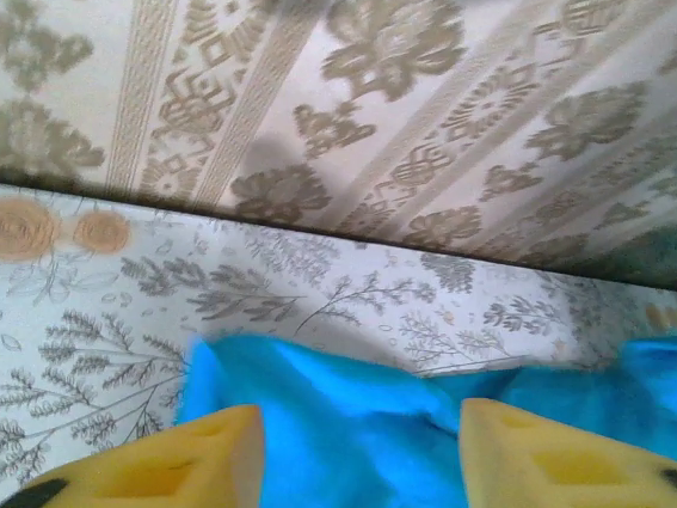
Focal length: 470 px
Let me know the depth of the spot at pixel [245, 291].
12 in from the camera.
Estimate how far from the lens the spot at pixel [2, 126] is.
It's about 9 in away.
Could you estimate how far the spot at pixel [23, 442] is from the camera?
I'd say 8 in.
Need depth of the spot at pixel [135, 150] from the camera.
About 10 in from the camera.
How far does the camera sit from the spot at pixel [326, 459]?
About 10 in.
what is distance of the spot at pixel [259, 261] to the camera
About 12 in.
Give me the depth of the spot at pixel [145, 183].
About 11 in from the camera.
